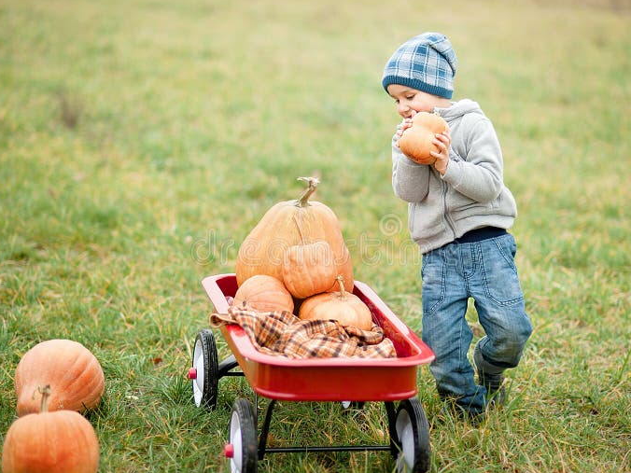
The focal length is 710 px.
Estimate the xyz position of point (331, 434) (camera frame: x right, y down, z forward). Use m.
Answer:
(0.07, 0.90, 3.22)

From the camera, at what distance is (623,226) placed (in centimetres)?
605

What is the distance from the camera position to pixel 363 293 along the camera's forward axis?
337cm

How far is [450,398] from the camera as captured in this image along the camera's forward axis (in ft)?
10.9

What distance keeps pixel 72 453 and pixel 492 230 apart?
2028 millimetres

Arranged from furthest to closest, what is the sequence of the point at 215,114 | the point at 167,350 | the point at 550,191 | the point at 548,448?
the point at 215,114
the point at 550,191
the point at 167,350
the point at 548,448

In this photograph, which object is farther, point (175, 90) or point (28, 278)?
point (175, 90)

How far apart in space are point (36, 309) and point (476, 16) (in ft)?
48.0

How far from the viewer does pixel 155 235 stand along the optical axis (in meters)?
5.40

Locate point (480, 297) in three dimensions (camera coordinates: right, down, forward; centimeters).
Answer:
(75, 28, 322)

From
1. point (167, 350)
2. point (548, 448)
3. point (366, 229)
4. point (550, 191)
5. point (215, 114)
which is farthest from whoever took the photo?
point (215, 114)

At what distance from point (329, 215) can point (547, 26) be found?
14491 mm

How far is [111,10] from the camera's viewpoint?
14.5m

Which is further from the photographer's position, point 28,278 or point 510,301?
point 28,278

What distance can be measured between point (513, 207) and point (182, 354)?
1.93 meters

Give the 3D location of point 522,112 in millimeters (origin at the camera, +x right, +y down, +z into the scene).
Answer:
(2987, -1794, 10156)

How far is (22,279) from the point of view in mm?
4486

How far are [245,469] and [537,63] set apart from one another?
12219mm

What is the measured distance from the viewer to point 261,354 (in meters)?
2.56

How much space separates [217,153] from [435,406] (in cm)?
481

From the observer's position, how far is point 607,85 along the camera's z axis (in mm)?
11863

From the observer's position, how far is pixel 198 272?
494 cm
